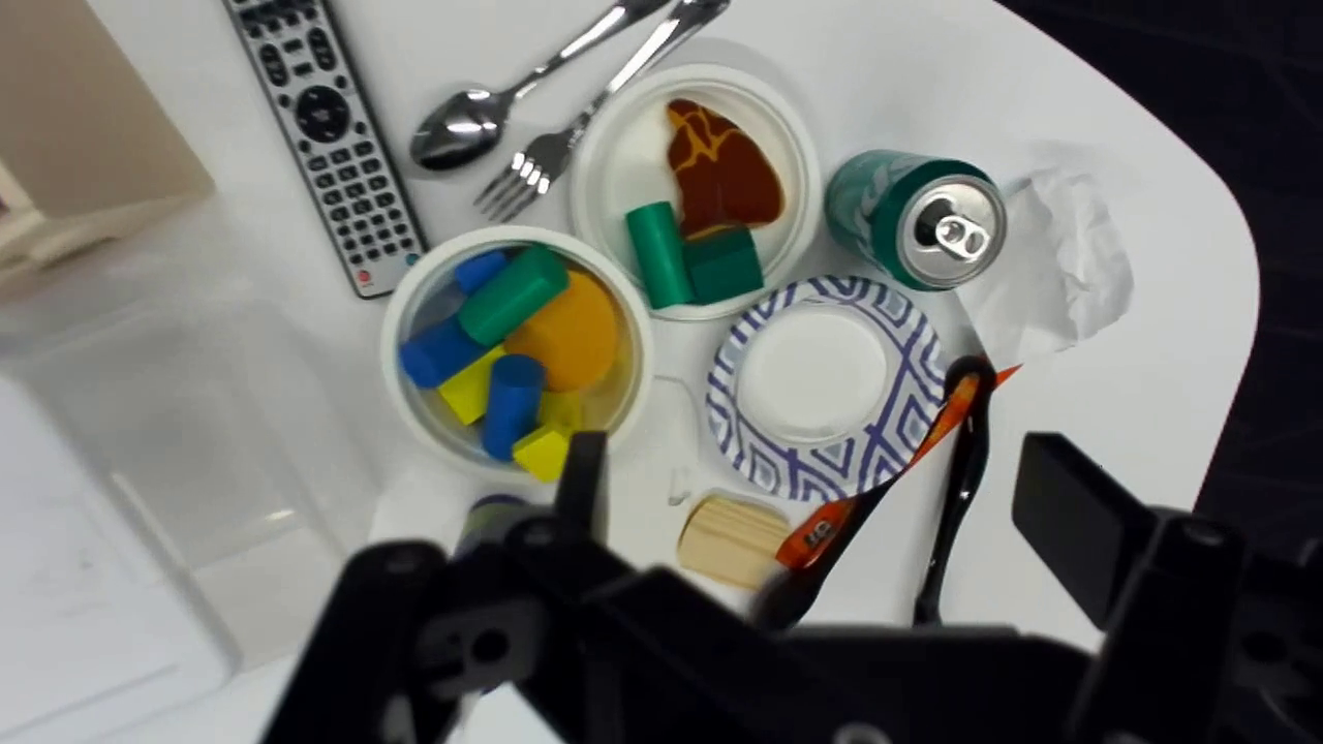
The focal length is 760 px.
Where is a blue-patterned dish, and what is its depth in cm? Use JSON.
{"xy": [829, 368], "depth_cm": 50.4}
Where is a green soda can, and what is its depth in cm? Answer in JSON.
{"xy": [916, 208], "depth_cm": 35.7}
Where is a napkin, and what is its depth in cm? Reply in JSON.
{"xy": [1049, 296], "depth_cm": 46.7}
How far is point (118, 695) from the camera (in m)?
0.408
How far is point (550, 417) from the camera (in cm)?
45.9
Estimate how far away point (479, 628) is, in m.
0.112
